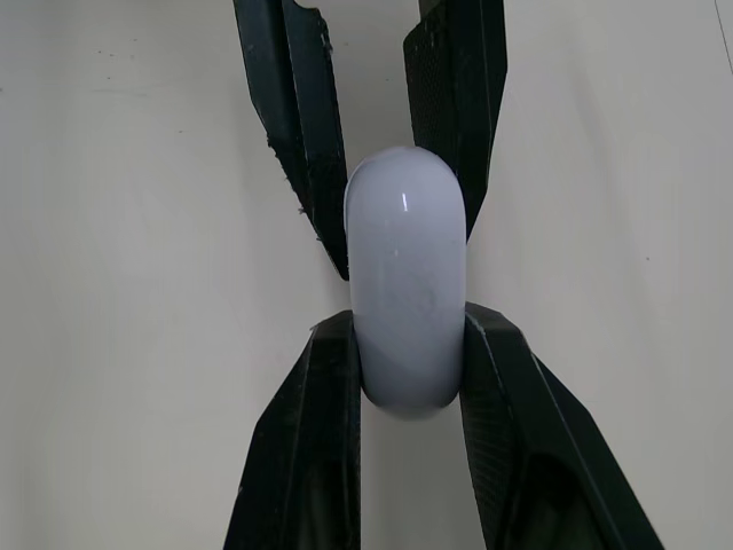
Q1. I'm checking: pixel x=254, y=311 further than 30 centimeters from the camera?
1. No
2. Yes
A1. 1.

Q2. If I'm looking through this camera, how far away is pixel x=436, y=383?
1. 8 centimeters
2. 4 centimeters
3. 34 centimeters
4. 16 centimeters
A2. 1.

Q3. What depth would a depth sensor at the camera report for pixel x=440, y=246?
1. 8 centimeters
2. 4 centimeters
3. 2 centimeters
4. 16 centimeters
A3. 1.

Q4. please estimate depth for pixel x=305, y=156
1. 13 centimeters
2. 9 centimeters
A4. 2.

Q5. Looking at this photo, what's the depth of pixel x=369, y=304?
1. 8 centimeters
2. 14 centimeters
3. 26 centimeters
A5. 1.

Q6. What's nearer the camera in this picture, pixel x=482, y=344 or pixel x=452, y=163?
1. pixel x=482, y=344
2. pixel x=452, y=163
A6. 1.

